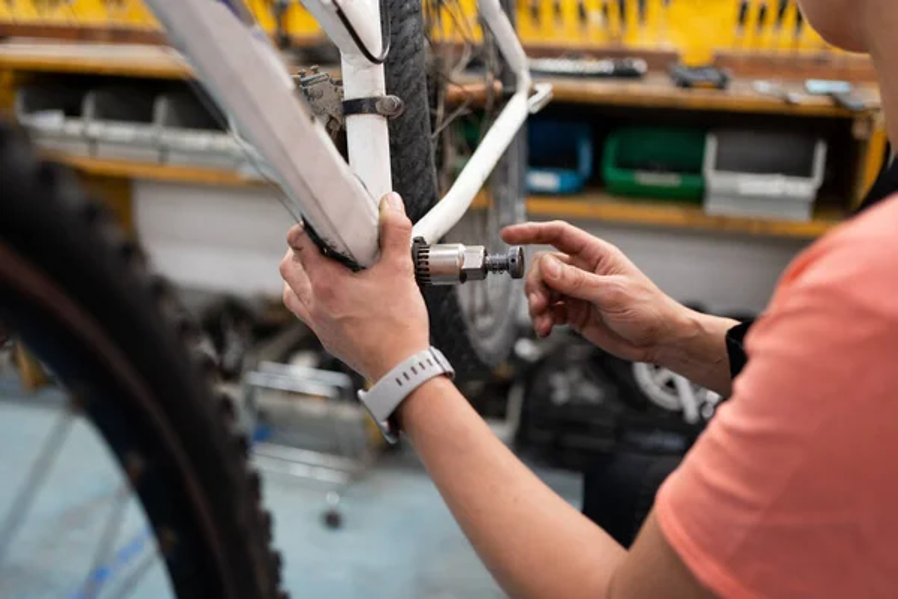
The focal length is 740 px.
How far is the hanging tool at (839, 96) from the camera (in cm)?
136.3
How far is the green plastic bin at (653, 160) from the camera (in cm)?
157.8
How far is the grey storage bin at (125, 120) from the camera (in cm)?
177.7
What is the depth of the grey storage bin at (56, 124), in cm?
184.7
